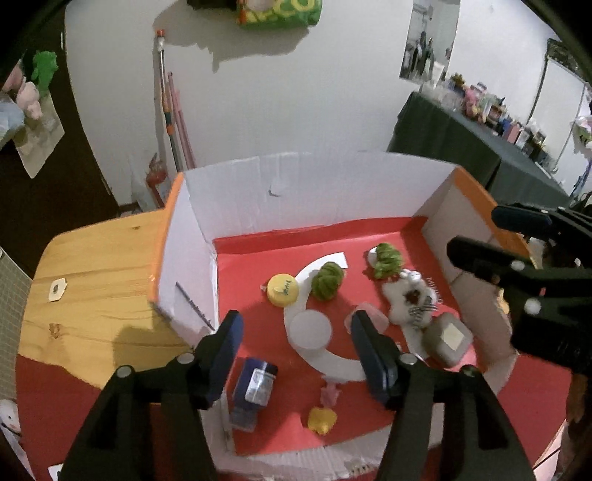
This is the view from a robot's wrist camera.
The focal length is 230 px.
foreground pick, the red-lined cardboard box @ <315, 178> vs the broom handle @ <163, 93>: the red-lined cardboard box
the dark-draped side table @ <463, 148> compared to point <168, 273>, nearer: point <168, 273>
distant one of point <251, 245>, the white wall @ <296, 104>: the white wall @ <296, 104>
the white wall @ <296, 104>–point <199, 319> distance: 118.8 centimeters
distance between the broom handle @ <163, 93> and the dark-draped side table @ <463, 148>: 139.0 centimeters
